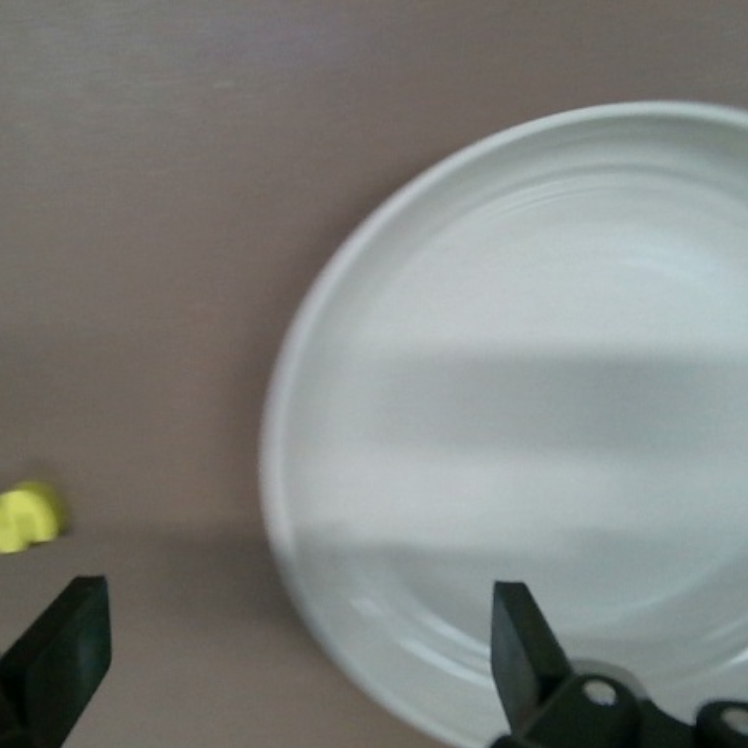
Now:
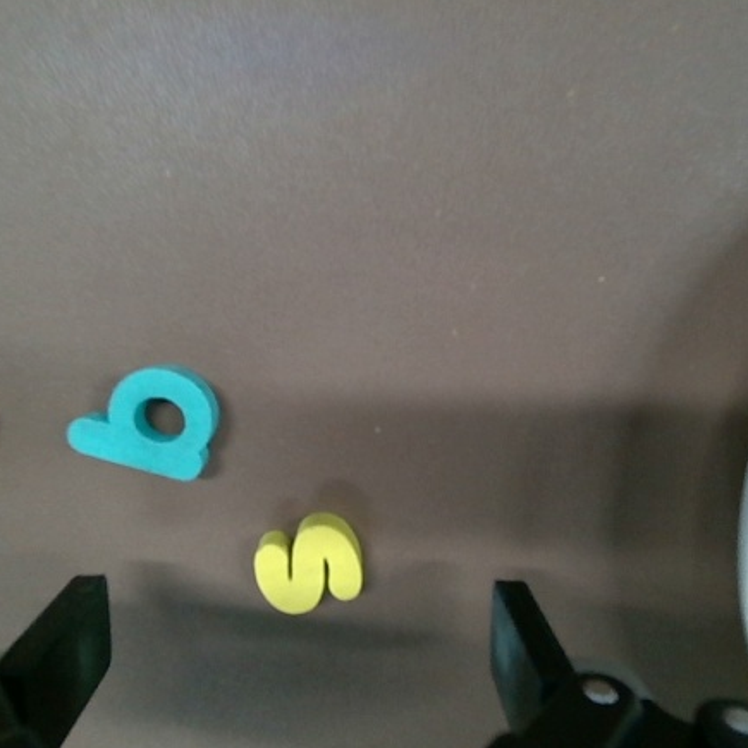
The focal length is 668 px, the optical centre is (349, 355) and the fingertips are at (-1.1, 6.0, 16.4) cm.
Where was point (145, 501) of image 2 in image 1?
out of view
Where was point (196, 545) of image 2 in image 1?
out of view
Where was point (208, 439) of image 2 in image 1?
out of view
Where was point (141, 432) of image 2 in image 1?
out of view
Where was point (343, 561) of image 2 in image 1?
[41, 515]
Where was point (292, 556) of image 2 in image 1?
[2, 513]
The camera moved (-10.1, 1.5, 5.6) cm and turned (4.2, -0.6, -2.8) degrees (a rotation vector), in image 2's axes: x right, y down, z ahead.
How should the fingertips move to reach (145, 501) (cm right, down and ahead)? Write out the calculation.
In image 1: out of view, so can't triangulate
Depth ≈ 16.3 cm
Right of the camera = (x − centre x) × depth ÷ focal length = (145 − 349) × 16.3 ÷ 668 = -5.0 cm
Down from the camera = (y − centre y) × depth ÷ focal length = (501 − 355) × 16.3 ÷ 668 = 3.6 cm
Offset = (right, down, depth) − fingertips = (-5.0, 3.6, 16.3) − (-1.1, 6.0, 16.4) = (-3.9, -2.4, -0.1) cm
Is that point where the fingertips would close? no
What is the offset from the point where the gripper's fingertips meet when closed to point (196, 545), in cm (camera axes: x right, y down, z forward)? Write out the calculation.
In image 1: out of view, so can't triangulate
Depth ≈ 16.4 cm
Right of the camera = (x − centre x) × depth ÷ focal length = (196 − 349) × 16.4 ÷ 668 = -3.8 cm
Down from the camera = (y − centre y) × depth ÷ focal length = (545 − 355) × 16.4 ÷ 668 = 4.7 cm
Offset = (right, down, depth) − fingertips = (-3.8, 4.7, 16.4) − (-1.1, 6.0, 16.4) = (-2.7, -1.3, 0.0) cm
Is that point where the fingertips would close? maybe
